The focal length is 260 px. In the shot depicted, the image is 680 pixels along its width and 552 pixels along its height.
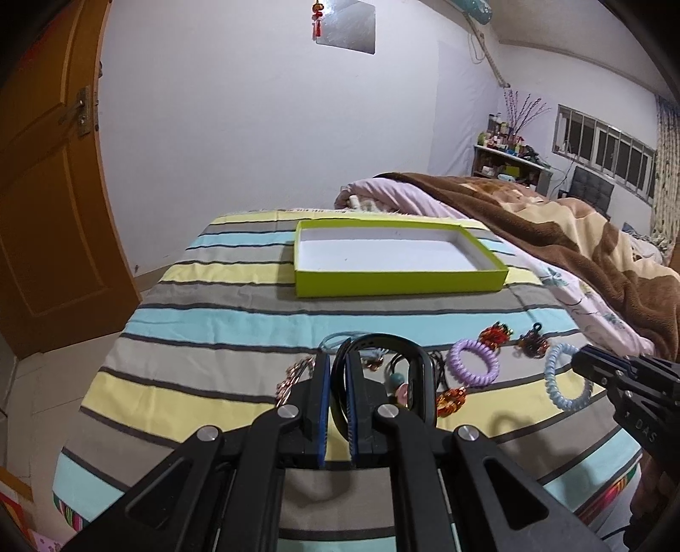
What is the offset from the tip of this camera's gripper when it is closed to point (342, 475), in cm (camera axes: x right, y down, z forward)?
(0.4, 8.4, 0.9)

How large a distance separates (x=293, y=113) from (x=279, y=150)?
213 mm

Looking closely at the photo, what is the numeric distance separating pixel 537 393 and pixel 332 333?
216 mm

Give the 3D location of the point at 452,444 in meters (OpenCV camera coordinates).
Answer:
(0.035, 0.046, 0.064)

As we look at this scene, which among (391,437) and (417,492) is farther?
(391,437)

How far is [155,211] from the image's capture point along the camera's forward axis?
999mm

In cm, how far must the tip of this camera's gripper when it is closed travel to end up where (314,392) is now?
4.3

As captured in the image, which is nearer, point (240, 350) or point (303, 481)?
point (303, 481)

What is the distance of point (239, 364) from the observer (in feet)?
0.688

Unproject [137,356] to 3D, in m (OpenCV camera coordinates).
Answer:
(-0.197, 0.065, 0.198)

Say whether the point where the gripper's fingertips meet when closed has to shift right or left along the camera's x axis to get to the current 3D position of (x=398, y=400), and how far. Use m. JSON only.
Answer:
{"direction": "right", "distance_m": 0.047}

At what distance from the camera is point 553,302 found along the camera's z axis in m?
0.294

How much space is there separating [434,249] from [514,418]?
288 millimetres

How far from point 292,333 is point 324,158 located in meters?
1.341

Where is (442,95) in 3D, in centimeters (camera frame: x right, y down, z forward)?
(80.6, -149.1, 144.4)

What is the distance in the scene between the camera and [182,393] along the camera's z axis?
0.582 feet

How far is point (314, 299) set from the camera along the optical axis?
286 mm

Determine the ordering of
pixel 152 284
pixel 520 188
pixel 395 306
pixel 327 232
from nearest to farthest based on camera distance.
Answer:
1. pixel 395 306
2. pixel 327 232
3. pixel 152 284
4. pixel 520 188

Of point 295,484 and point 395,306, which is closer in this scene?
point 295,484

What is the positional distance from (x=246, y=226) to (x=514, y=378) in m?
0.466

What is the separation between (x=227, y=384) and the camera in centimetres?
19.2

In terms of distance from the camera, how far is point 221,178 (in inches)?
43.42

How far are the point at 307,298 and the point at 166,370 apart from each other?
166mm

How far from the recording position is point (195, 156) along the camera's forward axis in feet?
3.185

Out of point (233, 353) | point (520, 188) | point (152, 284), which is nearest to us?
point (233, 353)

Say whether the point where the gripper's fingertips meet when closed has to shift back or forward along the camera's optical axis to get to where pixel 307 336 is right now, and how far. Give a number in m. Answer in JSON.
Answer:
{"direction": "forward", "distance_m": 0.111}

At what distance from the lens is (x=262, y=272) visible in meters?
0.326
